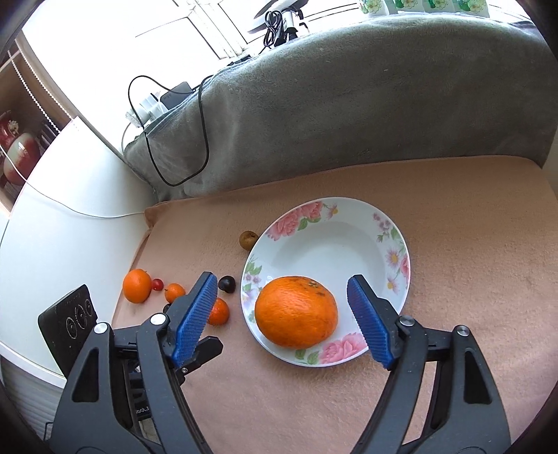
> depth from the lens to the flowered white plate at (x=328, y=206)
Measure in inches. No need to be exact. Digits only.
10
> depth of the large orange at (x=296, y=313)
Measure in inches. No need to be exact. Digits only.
6
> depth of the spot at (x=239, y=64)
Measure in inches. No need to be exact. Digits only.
8
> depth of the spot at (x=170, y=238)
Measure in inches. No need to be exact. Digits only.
17
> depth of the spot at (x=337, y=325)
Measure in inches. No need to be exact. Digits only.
7
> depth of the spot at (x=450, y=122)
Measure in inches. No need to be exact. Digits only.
6
